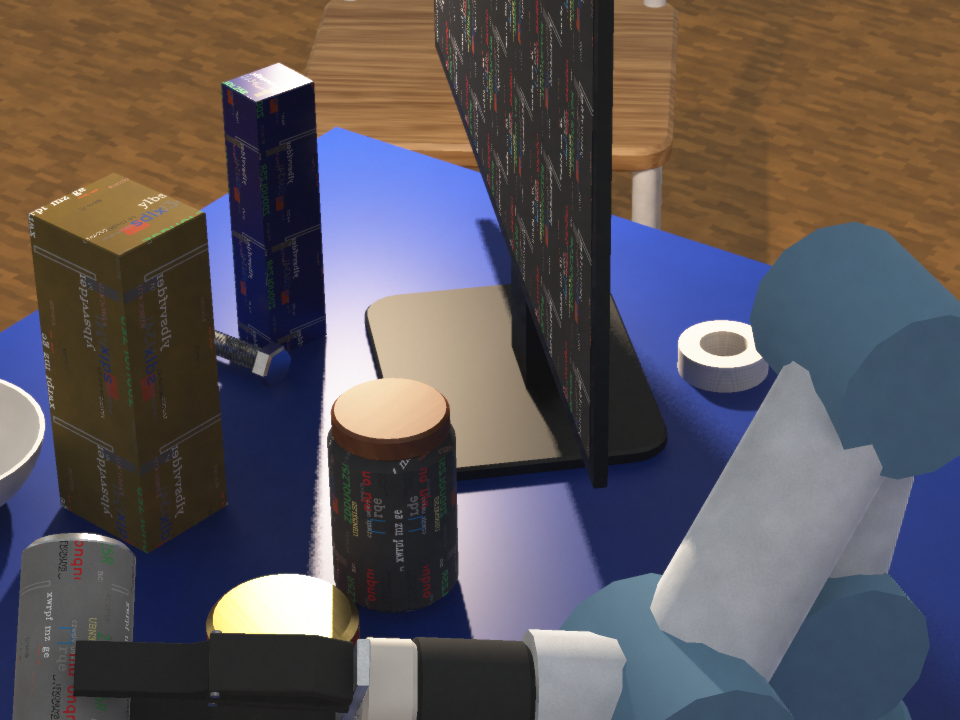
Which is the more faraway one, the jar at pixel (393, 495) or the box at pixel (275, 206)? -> the box
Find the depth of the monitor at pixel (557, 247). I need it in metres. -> 1.53 m
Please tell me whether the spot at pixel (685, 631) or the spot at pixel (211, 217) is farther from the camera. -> the spot at pixel (211, 217)
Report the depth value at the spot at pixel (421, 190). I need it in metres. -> 2.01 m
